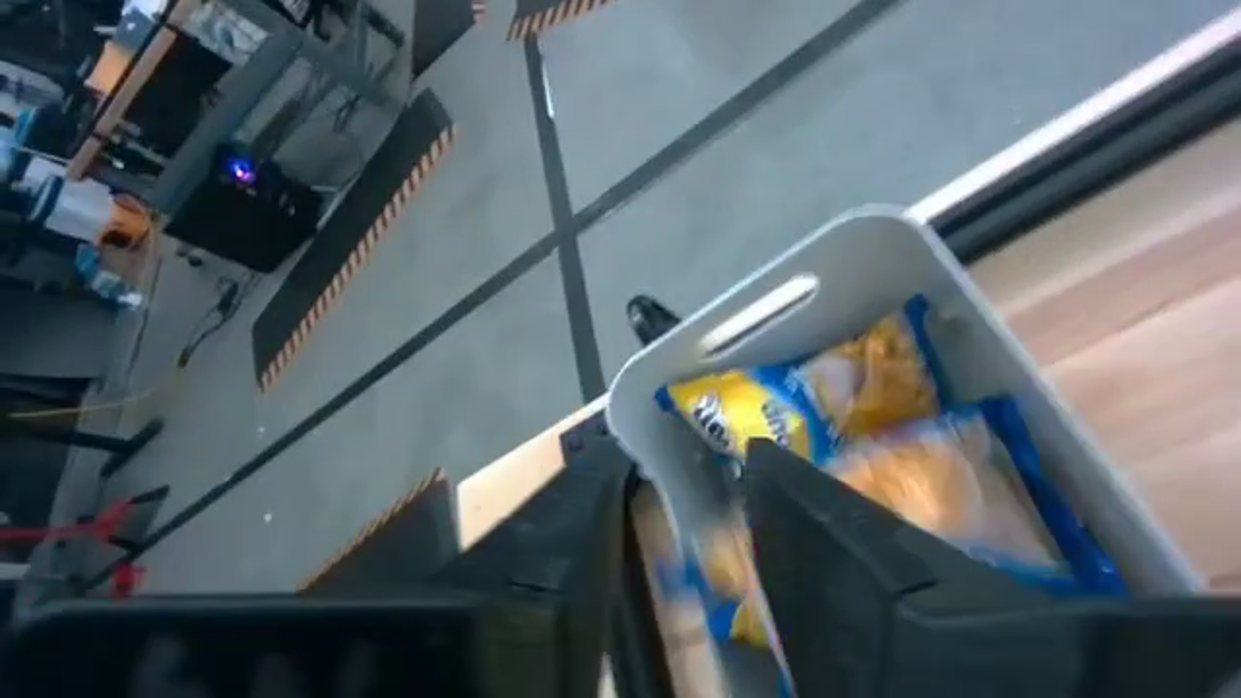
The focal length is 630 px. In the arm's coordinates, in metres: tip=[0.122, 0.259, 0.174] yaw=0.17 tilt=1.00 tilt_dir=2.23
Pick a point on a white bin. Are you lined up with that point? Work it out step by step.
White bin: pixel (873, 260)
Going straight down, the gripper lands at: (937, 584)
Offset right in the image ≈ 0.017 m, ignoring height (the point only appears left of the landing spot because of the viewpoint)
Offset up in the image ≈ 0.102 m
Image right, in the arm's axes = (cos(yaw), sin(yaw)) = (cos(0.17), sin(0.17)) = (0.986, 0.169)
Image up, in the arm's axes = (-sin(yaw), cos(yaw)) = (-0.169, 0.986)
Move = offset right × image right + offset up × image up = 0.017 × (0.986, 0.169) + 0.102 × (-0.169, 0.986) = (0.000, 0.103) m
Goal = tip + move = (0.122, 0.259) + (0.000, 0.103) = (0.122, 0.362) m
Distance to move = √(0.000² + 0.103²) = 0.103 m
Lined up (within 0.02 m)? 0.103 ≥ 0.02, so no
